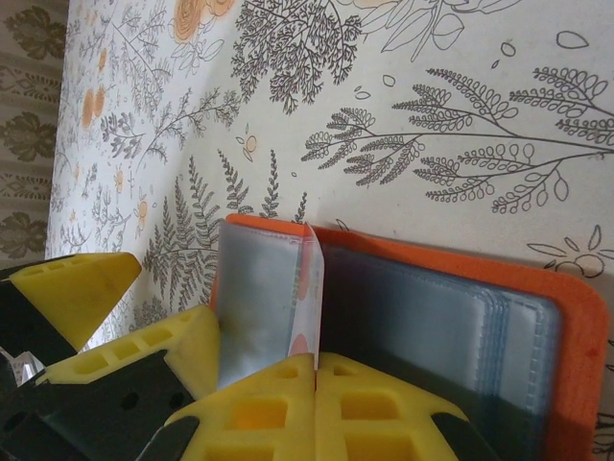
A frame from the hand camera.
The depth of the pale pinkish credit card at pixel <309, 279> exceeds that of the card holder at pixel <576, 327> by 4.6cm.
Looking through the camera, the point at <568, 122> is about 8.1cm away.
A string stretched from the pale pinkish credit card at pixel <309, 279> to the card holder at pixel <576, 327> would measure 6.8cm.
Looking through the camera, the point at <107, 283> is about 22.5cm away.
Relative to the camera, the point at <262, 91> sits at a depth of 16.3cm.
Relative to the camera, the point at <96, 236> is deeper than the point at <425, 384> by 23.9cm.
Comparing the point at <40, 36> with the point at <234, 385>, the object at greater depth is the point at <40, 36>.
